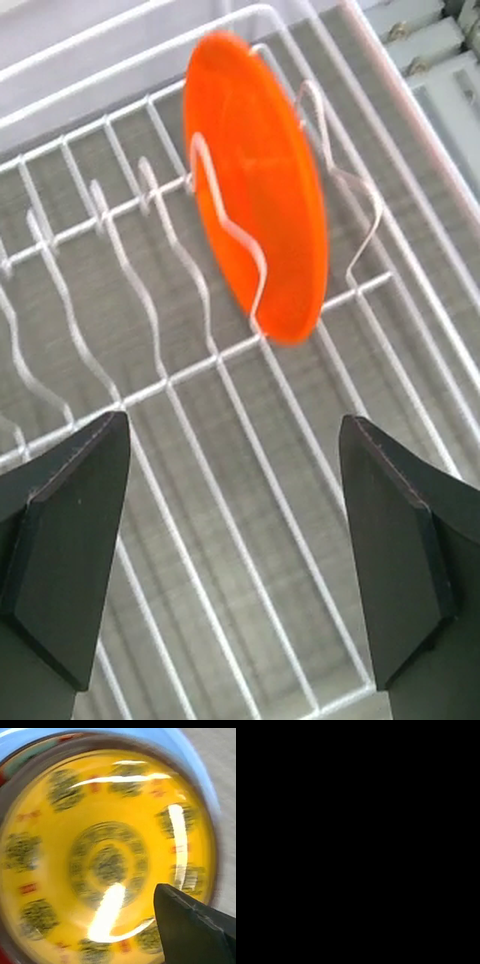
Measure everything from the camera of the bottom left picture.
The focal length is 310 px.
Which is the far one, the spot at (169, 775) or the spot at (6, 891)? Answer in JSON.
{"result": "spot at (169, 775)"}
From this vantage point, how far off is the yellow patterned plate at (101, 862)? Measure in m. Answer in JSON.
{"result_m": 0.172}
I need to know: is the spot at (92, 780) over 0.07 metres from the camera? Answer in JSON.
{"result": true}
